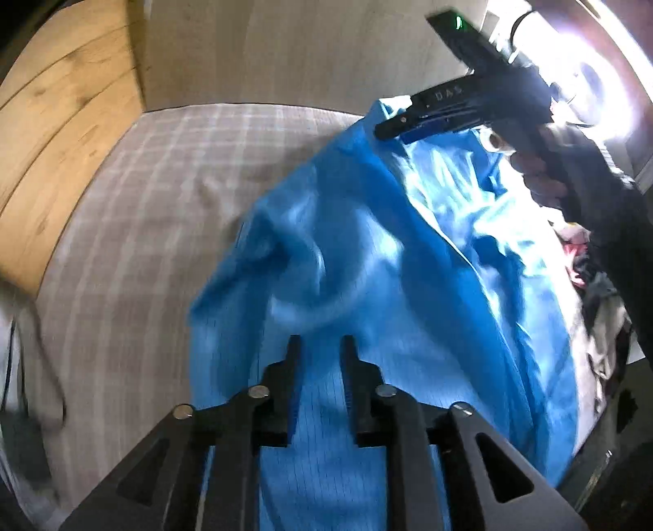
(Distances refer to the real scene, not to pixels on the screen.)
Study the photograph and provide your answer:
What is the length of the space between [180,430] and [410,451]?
0.210 feet

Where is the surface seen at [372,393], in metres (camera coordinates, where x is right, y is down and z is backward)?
(0.016, 0.039, -0.076)

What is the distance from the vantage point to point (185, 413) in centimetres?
6.2

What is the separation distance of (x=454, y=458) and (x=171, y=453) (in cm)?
7.7

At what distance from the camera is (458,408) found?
0.208ft

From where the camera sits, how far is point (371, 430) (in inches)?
2.46

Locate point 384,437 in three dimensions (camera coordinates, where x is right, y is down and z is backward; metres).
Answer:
(0.019, 0.049, -0.063)

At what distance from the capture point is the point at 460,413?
2.40 inches

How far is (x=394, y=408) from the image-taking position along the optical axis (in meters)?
0.065

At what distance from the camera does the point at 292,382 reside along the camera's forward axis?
0.083m

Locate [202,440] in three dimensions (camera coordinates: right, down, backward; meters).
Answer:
(-0.037, 0.051, -0.059)

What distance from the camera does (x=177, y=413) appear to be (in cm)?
6.1

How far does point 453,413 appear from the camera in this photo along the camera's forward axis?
0.201 feet

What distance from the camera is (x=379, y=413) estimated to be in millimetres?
69

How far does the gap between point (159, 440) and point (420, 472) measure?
0.070m
